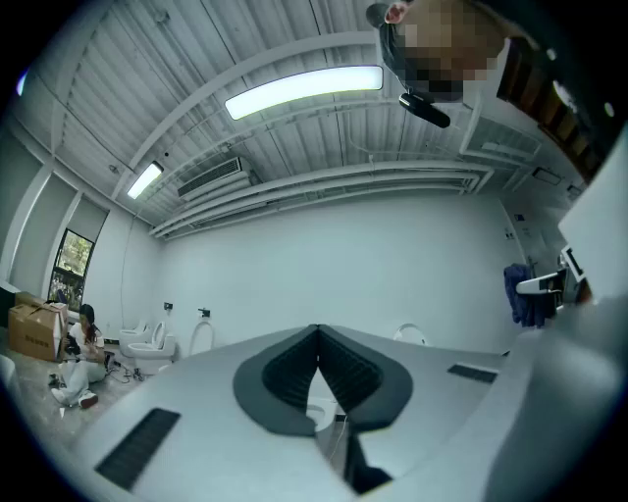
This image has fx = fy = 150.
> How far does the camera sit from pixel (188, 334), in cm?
About 165.8 cm
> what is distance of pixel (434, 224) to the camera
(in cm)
About 147.7 cm
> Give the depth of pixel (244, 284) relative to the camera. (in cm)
About 174.0 cm
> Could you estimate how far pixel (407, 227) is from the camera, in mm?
About 1539 mm
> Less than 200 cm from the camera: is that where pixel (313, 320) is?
Yep
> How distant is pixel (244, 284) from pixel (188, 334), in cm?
About 130.4 cm
